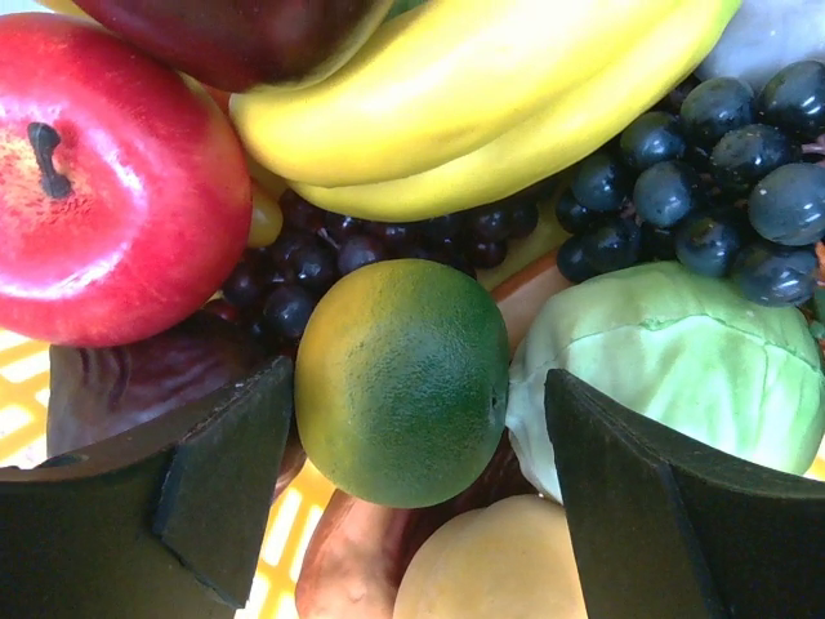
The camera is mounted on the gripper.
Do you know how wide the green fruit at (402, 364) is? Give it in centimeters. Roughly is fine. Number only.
6
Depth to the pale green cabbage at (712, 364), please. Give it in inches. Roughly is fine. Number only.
5
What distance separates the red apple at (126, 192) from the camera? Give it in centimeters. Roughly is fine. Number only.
11
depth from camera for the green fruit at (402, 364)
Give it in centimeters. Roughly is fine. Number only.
12
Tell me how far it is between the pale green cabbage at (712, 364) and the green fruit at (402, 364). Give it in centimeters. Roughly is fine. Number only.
7
